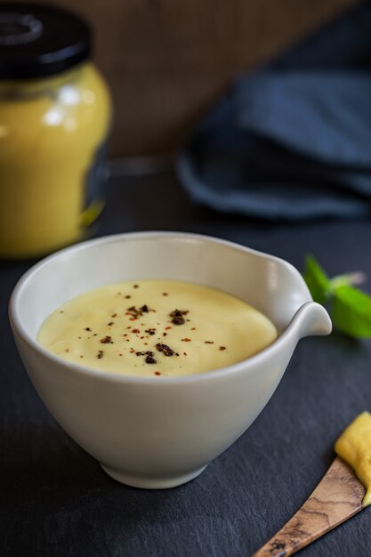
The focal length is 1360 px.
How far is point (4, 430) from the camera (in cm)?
58.3
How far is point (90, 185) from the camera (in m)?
0.737
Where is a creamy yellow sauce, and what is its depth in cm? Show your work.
Pixel: (157, 328)
Edges: (41, 328), (276, 330)
Size in the image = √((276 - 41)² + (330 - 328)²) = 235 px
Actual size ≈ 9.3 cm
Depth = focal length × actual size / size in the image = 1360 × 9.3 / 235 = 53.8 cm
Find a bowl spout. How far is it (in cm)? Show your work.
Pixel: (311, 320)
Edges: (291, 321), (330, 319)
Size in the image = √((330 - 291)² + (321 - 319)²) = 39 px
Actual size ≈ 1.5 cm
Depth = focal length × actual size / size in the image = 1360 × 1.5 / 39 = 52.3 cm
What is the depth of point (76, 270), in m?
0.569
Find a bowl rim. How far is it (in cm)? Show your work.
Pixel: (149, 380)
Edges: (8, 308), (312, 300)
Size in the image = √((312 - 8)² + (308 - 300)²) = 304 px
Actual size ≈ 11.0 cm
Depth = focal length × actual size / size in the image = 1360 × 11.0 / 304 = 49.2 cm
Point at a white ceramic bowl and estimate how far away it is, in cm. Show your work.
Pixel: (162, 406)
Edges: (36, 390), (322, 310)
Size in the image = √((322 - 36)² + (390 - 310)²) = 297 px
Actual size ≈ 11.2 cm
Depth = focal length × actual size / size in the image = 1360 × 11.2 / 297 = 51.3 cm
